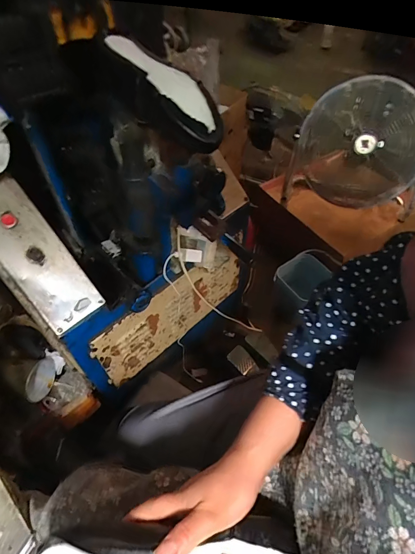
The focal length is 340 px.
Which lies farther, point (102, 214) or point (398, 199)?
point (398, 199)

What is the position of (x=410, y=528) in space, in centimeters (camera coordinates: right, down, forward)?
(12.7, 15.7, 21.2)

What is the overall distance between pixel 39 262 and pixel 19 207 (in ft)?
0.426

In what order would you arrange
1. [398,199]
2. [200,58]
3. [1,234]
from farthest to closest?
1. [398,199]
2. [200,58]
3. [1,234]

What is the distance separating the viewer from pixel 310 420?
14.47 inches

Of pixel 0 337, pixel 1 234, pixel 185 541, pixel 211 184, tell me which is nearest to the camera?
pixel 185 541

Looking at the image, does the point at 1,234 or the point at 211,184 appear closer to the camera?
the point at 211,184

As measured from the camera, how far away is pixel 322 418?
30.6 centimetres

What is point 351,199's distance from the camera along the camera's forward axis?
1597 mm

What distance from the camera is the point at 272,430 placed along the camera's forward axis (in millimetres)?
358

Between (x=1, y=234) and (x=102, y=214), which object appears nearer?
(x=1, y=234)

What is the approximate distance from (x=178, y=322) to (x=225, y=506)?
0.805 m

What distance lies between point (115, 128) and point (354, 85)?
4.106ft

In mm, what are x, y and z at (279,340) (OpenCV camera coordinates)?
(333, 296, 1577)

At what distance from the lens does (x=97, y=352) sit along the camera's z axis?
88.4cm

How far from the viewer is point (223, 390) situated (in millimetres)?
571

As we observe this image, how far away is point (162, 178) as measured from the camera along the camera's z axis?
0.687 metres

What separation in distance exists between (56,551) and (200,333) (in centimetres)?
103.4

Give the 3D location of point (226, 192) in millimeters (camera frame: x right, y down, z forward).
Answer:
(59, -266, 1075)

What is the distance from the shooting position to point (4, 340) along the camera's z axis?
102.2 centimetres

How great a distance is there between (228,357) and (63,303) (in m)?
0.697

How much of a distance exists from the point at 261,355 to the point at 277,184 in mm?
913

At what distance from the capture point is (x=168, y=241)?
0.890 metres
